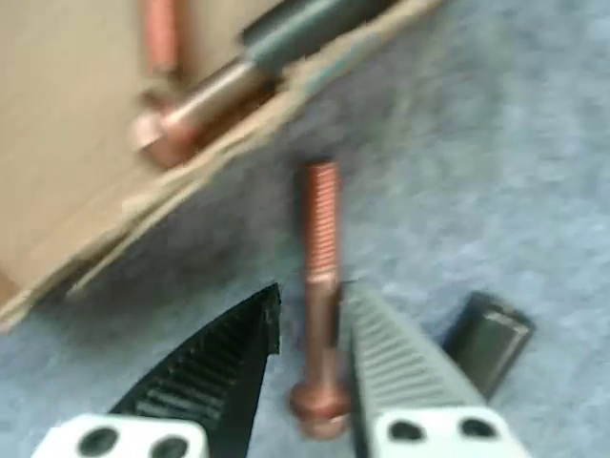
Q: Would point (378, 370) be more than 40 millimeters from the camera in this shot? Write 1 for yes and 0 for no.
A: 1
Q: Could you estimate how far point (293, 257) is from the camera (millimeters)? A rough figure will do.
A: approx. 120 millimeters
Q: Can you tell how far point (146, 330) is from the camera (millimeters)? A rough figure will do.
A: approx. 130 millimeters
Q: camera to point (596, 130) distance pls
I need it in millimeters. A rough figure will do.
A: approx. 106 millimeters
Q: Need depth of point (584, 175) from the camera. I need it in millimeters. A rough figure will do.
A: approx. 109 millimeters
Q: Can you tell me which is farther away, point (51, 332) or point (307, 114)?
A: point (51, 332)
